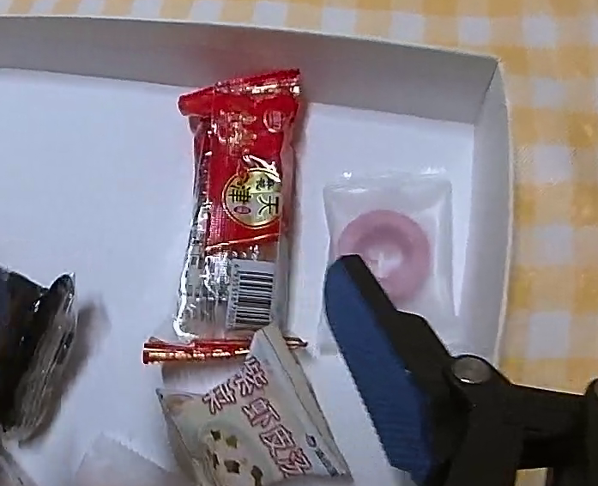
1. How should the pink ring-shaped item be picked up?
Gently, by its clear wrapper's edges
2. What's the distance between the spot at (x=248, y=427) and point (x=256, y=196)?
They're about 3.5 in apart.
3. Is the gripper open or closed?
Can't tell, only one finger shows
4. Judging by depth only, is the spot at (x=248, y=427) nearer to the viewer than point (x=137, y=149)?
Yep.
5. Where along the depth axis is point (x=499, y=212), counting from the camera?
About 7.5 in from the camera.
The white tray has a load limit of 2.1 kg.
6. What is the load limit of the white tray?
The white tray's load limit is 2.1 kg.
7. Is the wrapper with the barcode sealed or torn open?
It looks sealed
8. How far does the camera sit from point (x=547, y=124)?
9.4 in or so.
